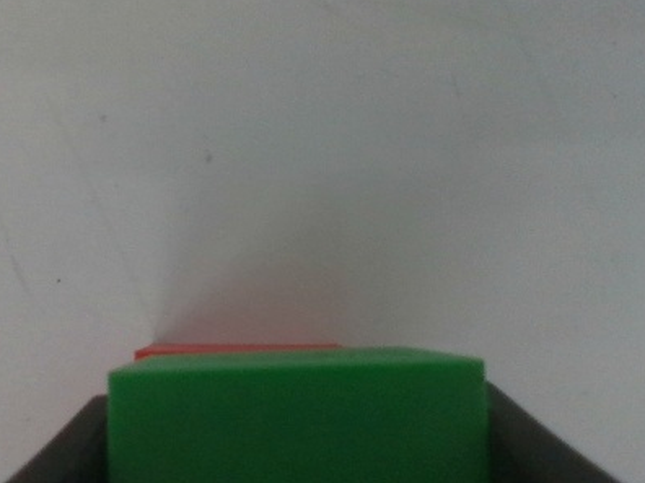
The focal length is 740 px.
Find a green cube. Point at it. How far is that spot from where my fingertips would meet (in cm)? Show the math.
Where the fingertips would meet: at (299, 439), depth ≈ 11.9 cm
Green cube: at (289, 451), depth ≈ 9.6 cm
Forward = object depth − fingertip depth = 9.6 − 11.9 = -2.3 cm
Right of the fingertips ≈ -0.2 cm
Down from the fingertips ≈ -0.4 cm
Straight-line distance = √(forward² + right² + down²) = √((-2.3)² + (-0.2)² + (-0.4)²) = 2.3 cm
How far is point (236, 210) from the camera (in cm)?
19.7
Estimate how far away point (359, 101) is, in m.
0.20
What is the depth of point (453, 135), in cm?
20.4
